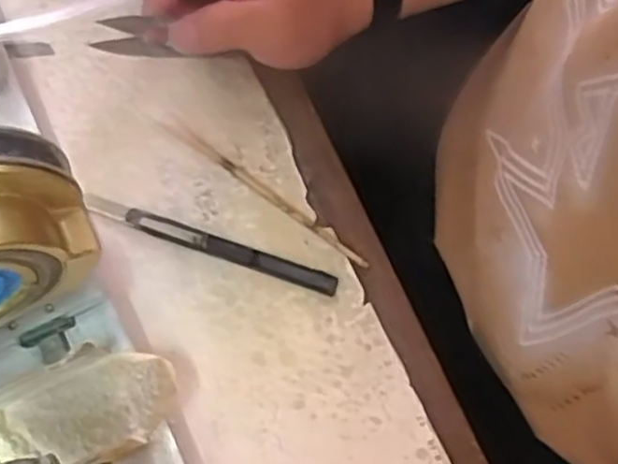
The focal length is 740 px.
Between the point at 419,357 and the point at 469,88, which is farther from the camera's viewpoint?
the point at 469,88

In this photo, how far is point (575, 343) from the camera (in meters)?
0.387

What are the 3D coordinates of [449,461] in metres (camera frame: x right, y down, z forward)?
(0.074, 0.121, 0.394)

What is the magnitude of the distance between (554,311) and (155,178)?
0.236m

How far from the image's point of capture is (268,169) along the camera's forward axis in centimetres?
44.1

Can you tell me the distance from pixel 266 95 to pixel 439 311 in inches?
8.07

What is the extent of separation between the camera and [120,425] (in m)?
0.379

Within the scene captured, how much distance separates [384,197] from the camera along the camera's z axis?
57.4cm

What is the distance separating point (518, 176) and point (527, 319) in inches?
2.99

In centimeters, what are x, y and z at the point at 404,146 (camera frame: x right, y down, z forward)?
(7.5, -6.7, 58.5)

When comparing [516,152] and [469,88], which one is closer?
[516,152]

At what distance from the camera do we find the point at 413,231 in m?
0.558

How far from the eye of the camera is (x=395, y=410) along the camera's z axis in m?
0.404

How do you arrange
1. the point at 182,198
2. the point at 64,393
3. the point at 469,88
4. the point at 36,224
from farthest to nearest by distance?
the point at 469,88
the point at 182,198
the point at 64,393
the point at 36,224

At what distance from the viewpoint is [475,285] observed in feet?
1.459

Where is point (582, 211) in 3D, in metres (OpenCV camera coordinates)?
(0.125, -0.009, 0.343)

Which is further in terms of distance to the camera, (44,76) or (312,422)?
(44,76)

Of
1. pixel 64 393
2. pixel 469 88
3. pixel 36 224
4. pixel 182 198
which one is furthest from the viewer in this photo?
pixel 469 88

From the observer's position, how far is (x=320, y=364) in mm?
411

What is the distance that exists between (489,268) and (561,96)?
0.355 feet

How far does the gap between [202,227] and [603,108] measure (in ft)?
0.735

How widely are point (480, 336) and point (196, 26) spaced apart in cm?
24.5

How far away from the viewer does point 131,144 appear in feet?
1.457
